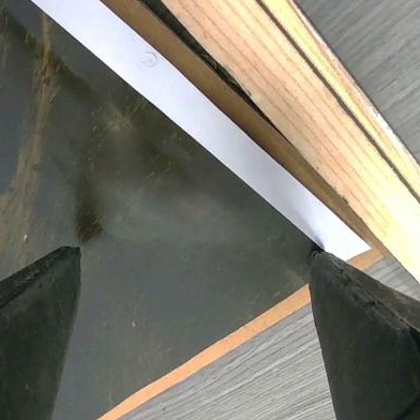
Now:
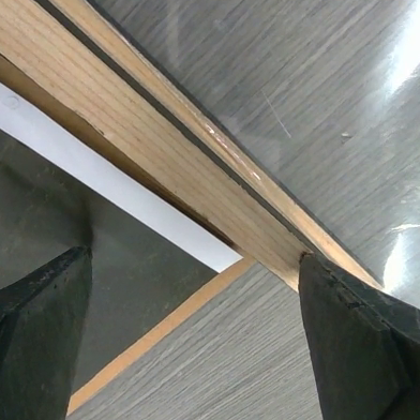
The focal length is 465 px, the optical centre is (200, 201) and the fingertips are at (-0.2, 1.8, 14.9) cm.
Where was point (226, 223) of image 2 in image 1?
[366, 208]
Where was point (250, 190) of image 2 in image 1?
[399, 174]
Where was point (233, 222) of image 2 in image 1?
[374, 208]
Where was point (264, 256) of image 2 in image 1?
[402, 250]
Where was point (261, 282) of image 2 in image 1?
[389, 277]
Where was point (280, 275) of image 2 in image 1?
[416, 274]
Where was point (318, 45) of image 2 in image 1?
out of view
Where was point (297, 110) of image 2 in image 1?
out of view
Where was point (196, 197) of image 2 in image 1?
[339, 176]
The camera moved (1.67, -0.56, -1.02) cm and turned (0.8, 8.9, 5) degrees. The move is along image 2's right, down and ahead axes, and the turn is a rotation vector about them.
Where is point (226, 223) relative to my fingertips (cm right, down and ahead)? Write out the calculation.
Same point in image 1: (366, 208)
Lens distortion: small
Corrected for the turn = (366, 208) rotated by (-0.8, -8.9, -5) degrees = (289, 203)
Shift in x = 289 - 226 = 63 px
Pixels from centre = 289 - 200 = 89 px
Depth = (focal length * move right - pixels from centre * move ahead) / shift = (465 * 1.67 - 89 * (-1.02)) / 63 = (776.55 - (-90.78)) / 63 = 867.33 / 63 = 13.8 cm
Right of the camera = (x - centre x) * depth / focal length = (226 - 200) * 13.8 / 465 = 0.8 cm
Down from the camera = (y - centre y) * depth / focal length = (223 - 201) * 13.8 / 465 = 0.7 cm
Offset = (right, down, depth) - fingertips = (0.8, 0.7, 13.8) - (-0.2, 1.8, 14.9) = (1.0, -1.1, -1.1) cm
Between the fingers? maybe
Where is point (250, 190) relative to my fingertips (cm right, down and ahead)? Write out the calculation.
Same point in image 1: (399, 174)
Lens distortion: small
Corrected for the turn = (399, 174) rotated by (-0.8, -8.9, -5) degrees = (316, 168)
Shift in x = 316 - 250 = 66 px
Pixels from centre = 316 - 200 = 116 px
Depth = (focal length * move right - pixels from centre * move ahead) / shift = (465 * 1.67 - 116 * (-1.02)) / 66 = (776.55 - (-118.32)) / 66 = 894.87 / 66 = 13.6 cm
Right of the camera = (x - centre x) * depth / focal length = (250 - 200) * 13.6 / 465 = 1.5 cm
Down from the camera = (y - centre y) * depth / focal length = (190 - 201) * 13.6 / 465 = -0.3 cm
Offset = (right, down, depth) - fingertips = (1.5, -0.3, 13.6) - (-0.2, 1.8, 14.9) = (1.7, -2.1, -1.3) cm
Between the fingers? no
